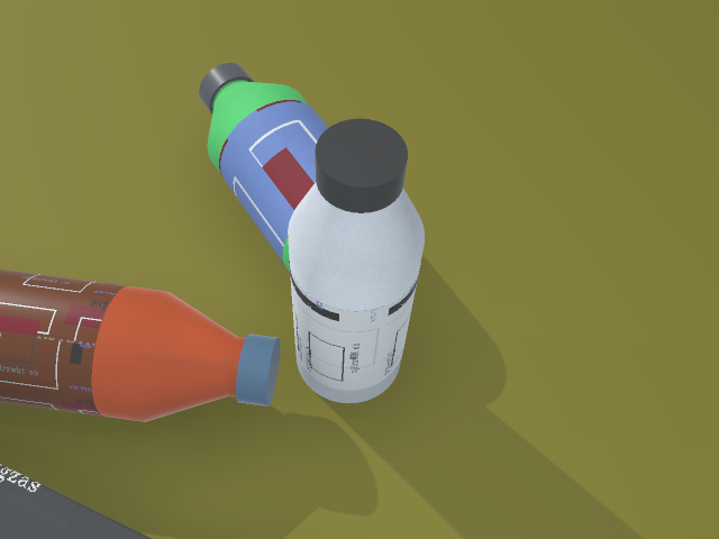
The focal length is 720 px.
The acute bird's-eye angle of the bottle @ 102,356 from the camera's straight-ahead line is 86°.
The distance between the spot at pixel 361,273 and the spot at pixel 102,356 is 11.5 cm.
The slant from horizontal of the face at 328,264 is 66°.
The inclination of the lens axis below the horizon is 56°.
